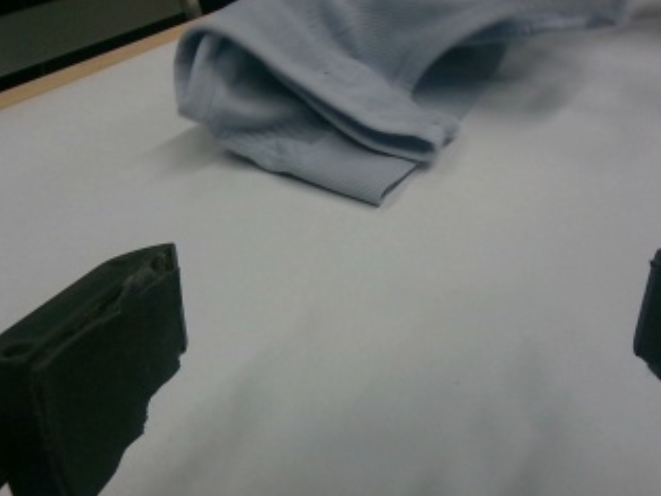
Distance of the garment at (373, 87) relative to the surface at (9, 30)? Approx. 1639 millimeters.
Find out if the garment at (373, 87) is farther than 670 millimeters from the camera
(yes/no) No.
which of the surface at (113, 369) and the surface at (596, 47) does the camera see from farther away The surface at (596, 47).
Tell me whether the surface at (325, 306) is closer to the camera than the surface at (9, 30). (yes/no) Yes.
